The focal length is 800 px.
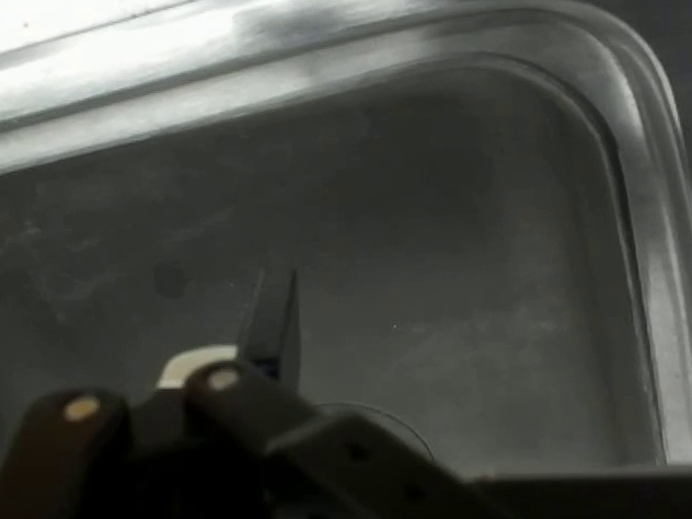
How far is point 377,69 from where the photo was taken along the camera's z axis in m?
0.245

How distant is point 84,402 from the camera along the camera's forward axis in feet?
0.361

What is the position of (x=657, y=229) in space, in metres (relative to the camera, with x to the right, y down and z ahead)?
(0.102, -0.010, 0.261)

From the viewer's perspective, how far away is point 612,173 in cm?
25.5

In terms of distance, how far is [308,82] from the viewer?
24.9 centimetres

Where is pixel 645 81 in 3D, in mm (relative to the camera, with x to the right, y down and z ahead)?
(89, -53, 235)

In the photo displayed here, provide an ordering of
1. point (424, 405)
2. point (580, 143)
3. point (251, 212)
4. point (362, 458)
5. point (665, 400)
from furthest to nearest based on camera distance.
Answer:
1. point (424, 405)
2. point (251, 212)
3. point (665, 400)
4. point (580, 143)
5. point (362, 458)

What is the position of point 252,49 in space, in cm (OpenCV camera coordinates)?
(-2.8, -6.3, 23.9)

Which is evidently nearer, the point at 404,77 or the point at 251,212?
the point at 404,77

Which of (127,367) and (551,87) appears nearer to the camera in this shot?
(551,87)

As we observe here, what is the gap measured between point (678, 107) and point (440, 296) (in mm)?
211

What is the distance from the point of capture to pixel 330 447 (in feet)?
0.312

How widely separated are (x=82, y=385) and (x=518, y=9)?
1.183 ft

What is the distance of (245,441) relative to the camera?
0.339ft

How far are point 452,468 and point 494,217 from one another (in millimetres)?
172

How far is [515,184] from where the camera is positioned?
0.393m

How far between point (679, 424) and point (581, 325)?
12.9 centimetres

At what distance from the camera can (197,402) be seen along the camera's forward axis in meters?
0.113

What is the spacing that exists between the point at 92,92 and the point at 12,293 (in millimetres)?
240

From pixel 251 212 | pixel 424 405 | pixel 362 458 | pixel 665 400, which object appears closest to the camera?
pixel 362 458

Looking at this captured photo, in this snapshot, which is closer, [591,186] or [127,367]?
[591,186]

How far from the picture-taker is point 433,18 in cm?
23.0

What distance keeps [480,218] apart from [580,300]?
71 mm
